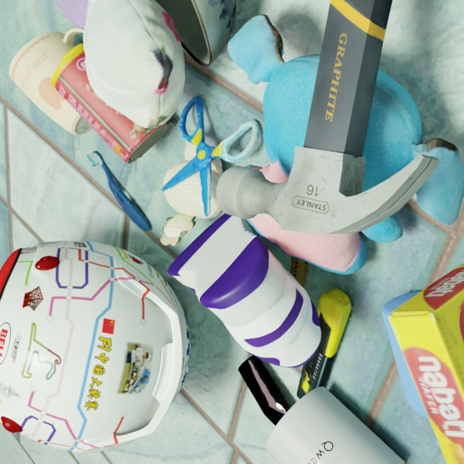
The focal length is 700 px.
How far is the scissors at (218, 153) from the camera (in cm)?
67.7
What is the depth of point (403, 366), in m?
0.53
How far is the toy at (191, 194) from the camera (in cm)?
71.5
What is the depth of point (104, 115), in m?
0.71
